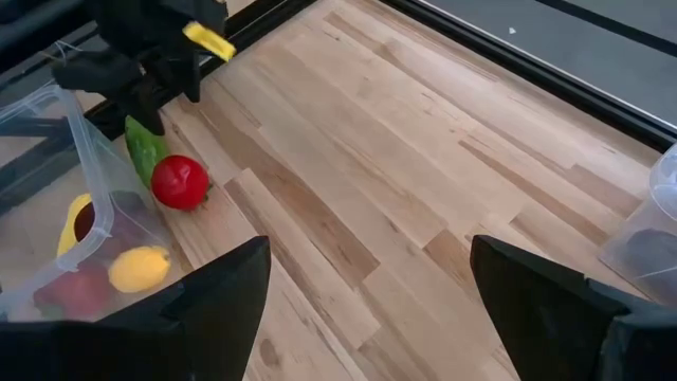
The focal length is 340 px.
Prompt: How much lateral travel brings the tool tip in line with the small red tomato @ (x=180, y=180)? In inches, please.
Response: Left: 8.6 in

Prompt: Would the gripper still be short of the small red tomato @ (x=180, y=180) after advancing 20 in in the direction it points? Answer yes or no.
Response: No

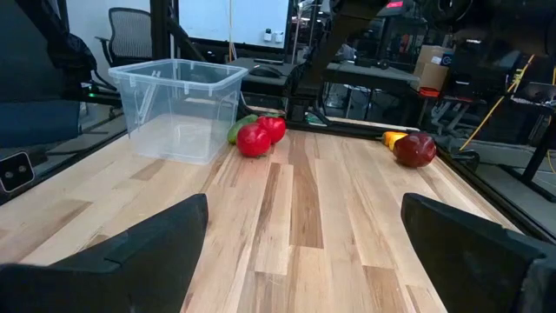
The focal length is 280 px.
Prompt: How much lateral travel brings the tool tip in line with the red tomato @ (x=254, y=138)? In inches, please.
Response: Left: 2.6 in

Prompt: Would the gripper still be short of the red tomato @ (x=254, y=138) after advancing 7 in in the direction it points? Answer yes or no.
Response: Yes

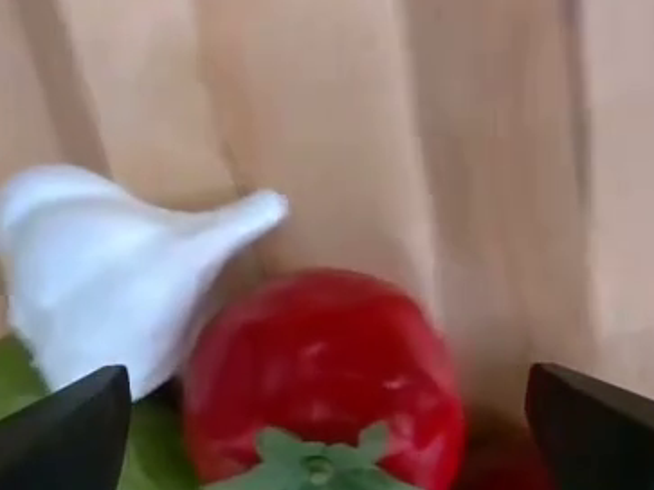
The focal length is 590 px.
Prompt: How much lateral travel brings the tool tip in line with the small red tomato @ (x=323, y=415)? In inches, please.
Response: Left: 0.1 in

